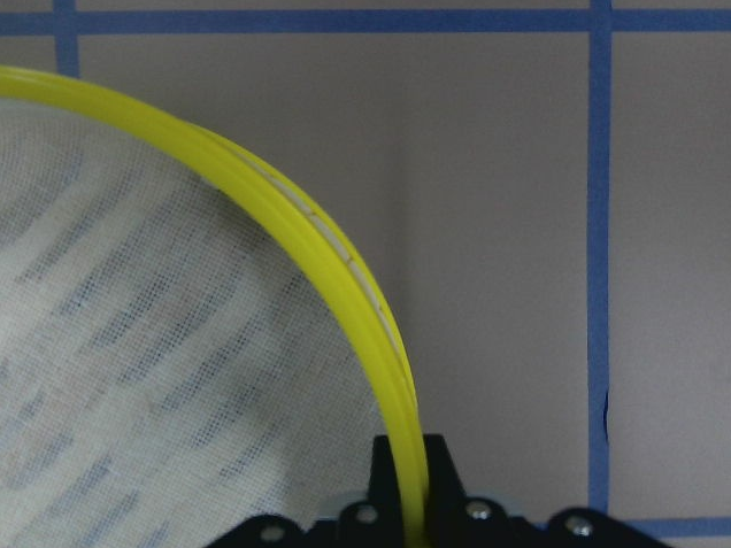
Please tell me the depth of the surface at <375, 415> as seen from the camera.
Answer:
about 160 mm
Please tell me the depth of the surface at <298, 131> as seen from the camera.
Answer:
about 236 mm
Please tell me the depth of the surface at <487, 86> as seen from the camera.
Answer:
about 234 mm
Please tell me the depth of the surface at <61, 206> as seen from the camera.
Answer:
about 166 mm
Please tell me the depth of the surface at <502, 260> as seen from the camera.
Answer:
about 241 mm
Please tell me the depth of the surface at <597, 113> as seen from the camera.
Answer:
about 236 mm
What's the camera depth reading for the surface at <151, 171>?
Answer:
about 159 mm
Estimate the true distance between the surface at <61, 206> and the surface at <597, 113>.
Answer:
about 216 mm
